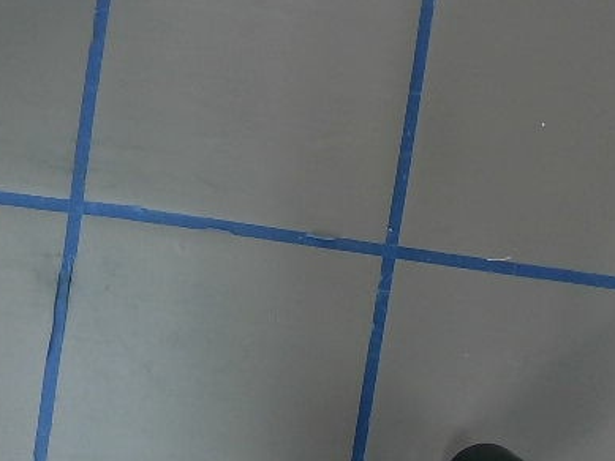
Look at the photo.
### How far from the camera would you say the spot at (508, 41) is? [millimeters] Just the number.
578

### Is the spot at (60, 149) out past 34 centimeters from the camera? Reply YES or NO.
YES

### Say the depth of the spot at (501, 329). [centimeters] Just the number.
58

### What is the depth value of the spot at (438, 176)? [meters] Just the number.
0.57

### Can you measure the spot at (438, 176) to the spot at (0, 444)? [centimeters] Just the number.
39

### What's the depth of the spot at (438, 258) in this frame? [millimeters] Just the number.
574

